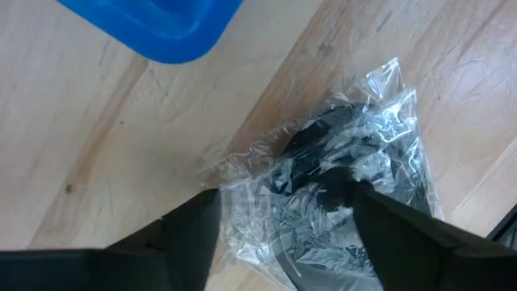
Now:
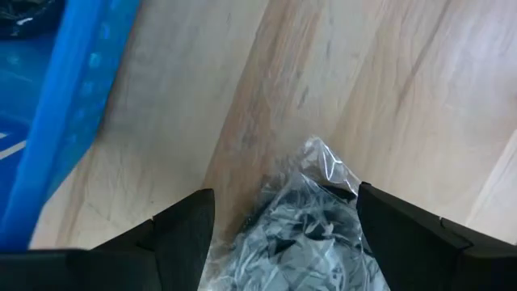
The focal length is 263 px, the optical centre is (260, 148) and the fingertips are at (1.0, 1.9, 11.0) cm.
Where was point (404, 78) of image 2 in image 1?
[473, 29]
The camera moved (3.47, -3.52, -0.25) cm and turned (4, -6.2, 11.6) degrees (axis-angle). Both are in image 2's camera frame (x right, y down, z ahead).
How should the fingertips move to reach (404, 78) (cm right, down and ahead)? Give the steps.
In image 1: (473, 29)
Lens distortion: small
Corrected for the turn = (473, 29) rotated by (-4, 6.2, -11.6) degrees = (486, -5)
Disparity in y = -5 − 78 = -83 px
Pixels from centre = -5 − 148 = -153 px
Depth = (focal length × move down − pixels from centre × move ahead) / disparity = (263 × (-3.52) − (-153) × (-0.25)) / (-83) = (-925.76 − 38.25) / (-83) = -964.01 / (-83) = 11.6 cm
Right of the camera = (x − centre x) × depth / focal length = (404 − 260) × 11.6 / 263 = 6.4 cm
Down from the camera = (y − centre y) × depth / focal length = (78 − 148) × 11.6 / 263 = -3.1 cm
From the fingertips = (right, down, depth) − fingertips = (6.4, -3.1, 11.6) − (1.0, 1.9, 11.0) = (5.4, -5.0, 0.6) cm
Between the fingers? no
